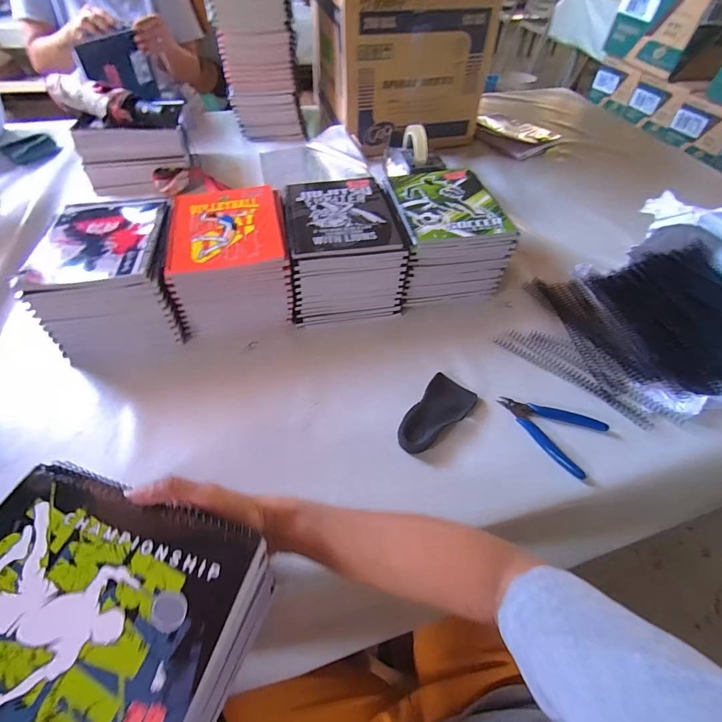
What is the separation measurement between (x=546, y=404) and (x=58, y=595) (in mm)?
506

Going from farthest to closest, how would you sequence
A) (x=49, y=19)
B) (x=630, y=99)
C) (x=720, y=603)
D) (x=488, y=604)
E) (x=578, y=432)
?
1. (x=630, y=99)
2. (x=720, y=603)
3. (x=49, y=19)
4. (x=578, y=432)
5. (x=488, y=604)

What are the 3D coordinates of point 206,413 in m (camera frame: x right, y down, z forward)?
(-0.194, 0.066, 0.478)

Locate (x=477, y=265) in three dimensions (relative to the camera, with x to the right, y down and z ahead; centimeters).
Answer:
(17.3, -14.2, 56.3)

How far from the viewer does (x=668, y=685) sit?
17.2 cm

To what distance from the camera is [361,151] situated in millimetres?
896

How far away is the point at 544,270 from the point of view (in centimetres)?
64.1

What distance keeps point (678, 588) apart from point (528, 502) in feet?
3.52

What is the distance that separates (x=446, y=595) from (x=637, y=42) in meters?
2.12

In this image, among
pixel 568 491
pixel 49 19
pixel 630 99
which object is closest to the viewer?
pixel 568 491

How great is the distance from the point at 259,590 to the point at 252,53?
1.00 metres

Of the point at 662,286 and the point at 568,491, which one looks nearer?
the point at 568,491

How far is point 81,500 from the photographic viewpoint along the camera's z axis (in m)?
0.29

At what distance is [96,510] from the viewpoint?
0.935 feet

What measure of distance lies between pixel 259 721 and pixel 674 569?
4.033ft

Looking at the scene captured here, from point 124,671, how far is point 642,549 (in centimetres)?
136.7

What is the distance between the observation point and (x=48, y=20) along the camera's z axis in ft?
3.08

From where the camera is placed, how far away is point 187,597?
0.831 ft

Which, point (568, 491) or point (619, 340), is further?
point (619, 340)

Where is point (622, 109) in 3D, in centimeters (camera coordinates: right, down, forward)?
(112.7, -108.4, 163.9)

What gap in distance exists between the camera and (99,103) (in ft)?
2.34

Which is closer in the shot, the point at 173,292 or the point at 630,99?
the point at 173,292

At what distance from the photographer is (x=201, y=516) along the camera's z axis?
11.30 inches
